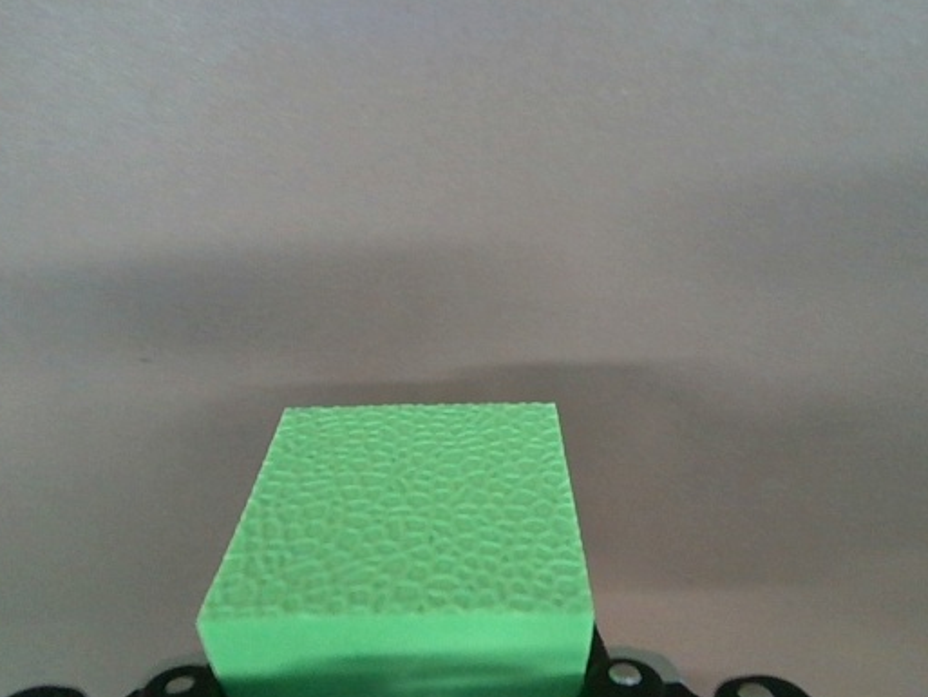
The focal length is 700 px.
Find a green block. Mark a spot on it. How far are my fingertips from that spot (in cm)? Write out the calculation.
Where the fingertips would meet: at (422, 605), depth ≈ 16.4 cm
Green block: at (398, 611), depth ≈ 10.2 cm
Forward = object depth − fingertip depth = 10.2 − 16.4 = -6.2 cm
Right of the fingertips ≈ 0.1 cm
Down from the fingertips ≈ -2.2 cm
Total distance = √(forward² + right² + down²) = √((-6.2)² + 0.1² + (-2.2)²) = 6.6 cm
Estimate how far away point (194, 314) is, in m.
0.219
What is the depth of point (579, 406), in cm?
21.8
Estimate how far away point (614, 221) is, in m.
0.199
